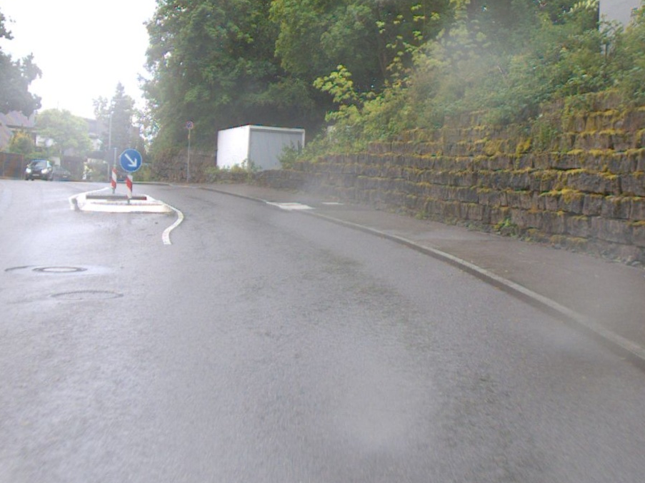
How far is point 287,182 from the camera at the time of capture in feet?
153

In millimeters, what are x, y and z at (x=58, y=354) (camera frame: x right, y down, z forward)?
(-2091, 847, 9314)

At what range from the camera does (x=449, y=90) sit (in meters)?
32.2

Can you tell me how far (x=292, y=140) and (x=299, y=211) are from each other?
2569 cm

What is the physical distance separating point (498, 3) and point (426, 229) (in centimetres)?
2898

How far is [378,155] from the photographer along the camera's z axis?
36330 millimetres

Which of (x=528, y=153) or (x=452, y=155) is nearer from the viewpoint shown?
(x=528, y=153)

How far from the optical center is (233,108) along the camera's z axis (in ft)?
210

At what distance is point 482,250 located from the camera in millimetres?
19223

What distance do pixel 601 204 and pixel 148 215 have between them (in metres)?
15.1

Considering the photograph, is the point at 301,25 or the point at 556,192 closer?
the point at 556,192

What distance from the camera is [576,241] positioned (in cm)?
1954

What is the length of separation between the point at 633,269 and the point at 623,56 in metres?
7.08

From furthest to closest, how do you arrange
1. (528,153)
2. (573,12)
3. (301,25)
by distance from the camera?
(301,25) > (573,12) > (528,153)

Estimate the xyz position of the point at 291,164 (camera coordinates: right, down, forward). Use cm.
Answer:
(-130, -307, 4827)

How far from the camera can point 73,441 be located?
6542 millimetres

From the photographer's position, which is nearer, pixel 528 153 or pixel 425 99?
pixel 528 153

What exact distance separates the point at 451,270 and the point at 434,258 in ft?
5.86

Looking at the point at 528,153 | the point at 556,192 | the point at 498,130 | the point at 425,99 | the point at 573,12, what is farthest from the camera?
the point at 573,12

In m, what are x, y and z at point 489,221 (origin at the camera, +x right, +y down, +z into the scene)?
(3.68, -0.42, 25.29)

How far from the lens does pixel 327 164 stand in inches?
1657

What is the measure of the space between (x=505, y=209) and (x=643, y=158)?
6764 mm

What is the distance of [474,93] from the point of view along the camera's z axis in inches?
1181
